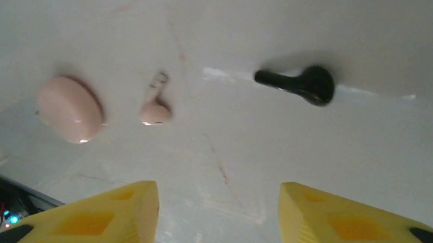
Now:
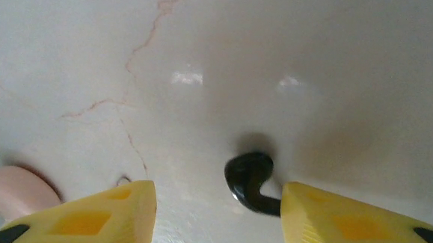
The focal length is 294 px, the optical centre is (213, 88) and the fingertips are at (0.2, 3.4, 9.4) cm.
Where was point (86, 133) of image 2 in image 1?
[132, 27]
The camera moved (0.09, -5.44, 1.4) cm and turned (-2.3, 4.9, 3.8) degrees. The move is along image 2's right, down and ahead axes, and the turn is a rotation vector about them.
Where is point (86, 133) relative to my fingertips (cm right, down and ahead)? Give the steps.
Match in image 1: (132, 27)
Lens distortion: small
With the camera's turn undone = (132, 27) rotated by (2.3, -4.9, -3.8) degrees = (99, 19)
Shift in y = 19 - 133 = -114 px
Pixels from centre = 19 - 88 = -69 px
Depth = (focal length × move down - pixels from centre × move ahead) / shift = (294 × (-5.44) - (-69) × 1.4) / (-114) = (-1599.36 - (-96.6)) / (-114) = -1502.76 / (-114) = 13.2 cm
Right of the camera = (x - centre x) × depth / focal length = (86 - 213) × 13.2 / 294 = -5.7 cm
Down from the camera = (y - centre y) × depth / focal length = (133 - 88) × 13.2 / 294 = 2.0 cm
From the fingertips = (right, down, depth) - fingertips = (-5.7, 2.0, 13.2) - (0.2, 3.4, 9.4) = (-5.9, -1.4, 3.8) cm
Between the fingers? no
